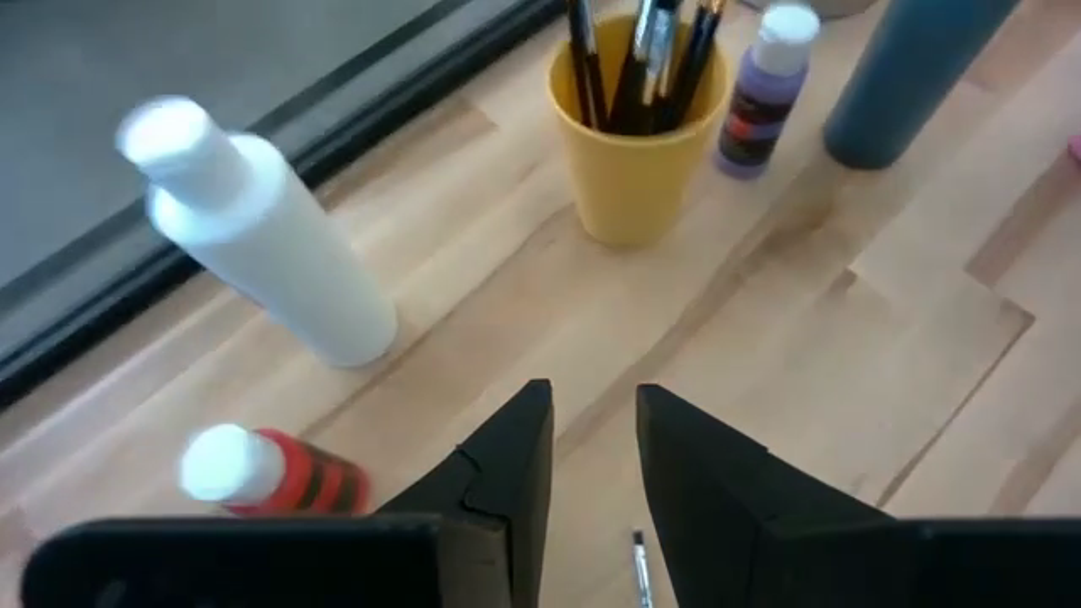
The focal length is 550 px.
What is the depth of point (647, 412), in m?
0.095
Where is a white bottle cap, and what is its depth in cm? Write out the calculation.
Position in the image: (789, 27)
Edge pixels: (760, 30), (810, 47)
Apparent span = √((810 − 760)² + (47 − 30)²) = 53 px
Physical span ≈ 2.4 cm
Depth = focal length × physical span / apparent span = 550 × 2.4 / 53 = 24.9 cm
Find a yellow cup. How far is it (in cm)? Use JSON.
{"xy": [632, 171], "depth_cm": 24.4}
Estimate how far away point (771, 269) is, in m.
0.313
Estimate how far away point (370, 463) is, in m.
0.285
